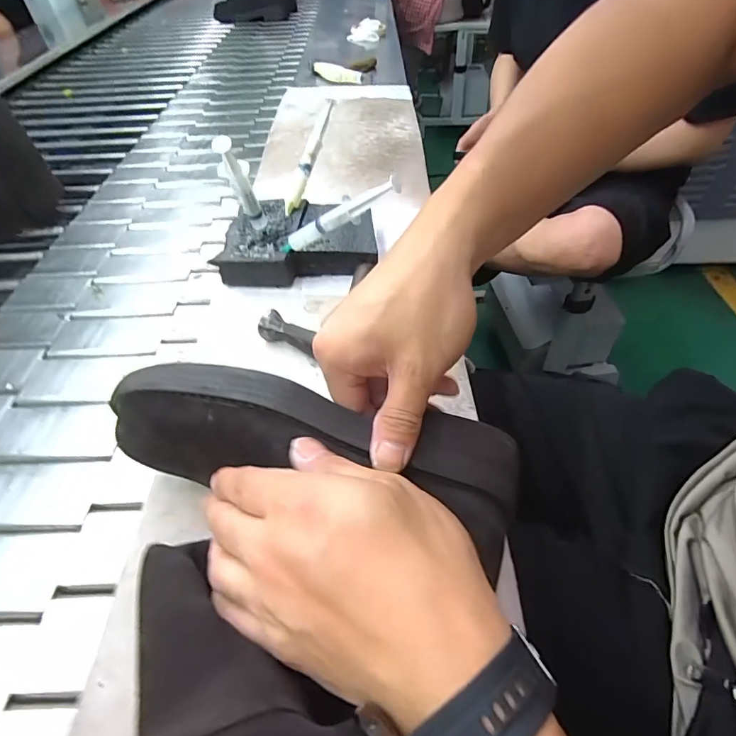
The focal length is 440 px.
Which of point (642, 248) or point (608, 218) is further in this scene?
point (642, 248)

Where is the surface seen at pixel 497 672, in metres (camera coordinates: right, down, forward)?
(0.044, 0.102, 0.151)

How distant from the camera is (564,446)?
484 mm

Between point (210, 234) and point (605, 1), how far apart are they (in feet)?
1.76

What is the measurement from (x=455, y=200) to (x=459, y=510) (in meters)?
0.17

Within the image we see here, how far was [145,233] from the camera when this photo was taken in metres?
0.66

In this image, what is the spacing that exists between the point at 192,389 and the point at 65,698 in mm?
227

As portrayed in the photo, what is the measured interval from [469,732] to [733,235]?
71.30 inches

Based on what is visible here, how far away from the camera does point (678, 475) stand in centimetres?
40.2

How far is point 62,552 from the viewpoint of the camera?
14.37 inches

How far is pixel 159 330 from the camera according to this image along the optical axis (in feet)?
1.70

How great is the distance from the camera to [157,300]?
0.56 m

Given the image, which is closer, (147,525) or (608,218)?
(147,525)

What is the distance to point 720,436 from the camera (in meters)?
0.41

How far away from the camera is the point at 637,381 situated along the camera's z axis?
138.0 cm

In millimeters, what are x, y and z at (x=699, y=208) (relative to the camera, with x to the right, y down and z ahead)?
(1053, -507, 1336)

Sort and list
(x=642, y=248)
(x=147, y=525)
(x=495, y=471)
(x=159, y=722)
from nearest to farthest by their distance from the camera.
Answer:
(x=159, y=722)
(x=495, y=471)
(x=147, y=525)
(x=642, y=248)

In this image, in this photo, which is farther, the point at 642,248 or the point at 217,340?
the point at 642,248

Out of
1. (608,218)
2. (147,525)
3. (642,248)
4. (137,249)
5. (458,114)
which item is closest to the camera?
(147,525)

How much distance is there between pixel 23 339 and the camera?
522 mm

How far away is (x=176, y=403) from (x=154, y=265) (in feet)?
1.37

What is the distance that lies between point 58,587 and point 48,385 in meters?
0.22

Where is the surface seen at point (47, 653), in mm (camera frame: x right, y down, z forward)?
(-221, 196, 321)
